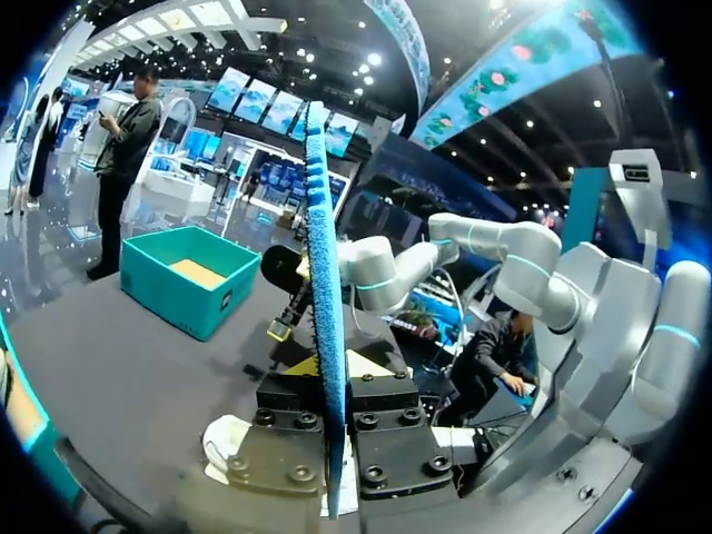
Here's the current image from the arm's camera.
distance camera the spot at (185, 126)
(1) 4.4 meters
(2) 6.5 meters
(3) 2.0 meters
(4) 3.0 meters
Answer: (1)
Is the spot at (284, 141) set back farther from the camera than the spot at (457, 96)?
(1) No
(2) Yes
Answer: (2)
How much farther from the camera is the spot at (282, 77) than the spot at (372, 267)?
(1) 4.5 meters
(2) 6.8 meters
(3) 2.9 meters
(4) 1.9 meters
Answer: (1)
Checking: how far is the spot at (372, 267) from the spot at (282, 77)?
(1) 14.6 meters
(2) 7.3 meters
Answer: (2)
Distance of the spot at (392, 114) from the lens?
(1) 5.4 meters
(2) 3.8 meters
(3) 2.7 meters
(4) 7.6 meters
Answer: (1)
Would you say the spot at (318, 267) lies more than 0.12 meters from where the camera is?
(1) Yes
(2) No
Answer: (2)
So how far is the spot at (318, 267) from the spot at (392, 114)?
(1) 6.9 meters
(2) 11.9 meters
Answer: (1)
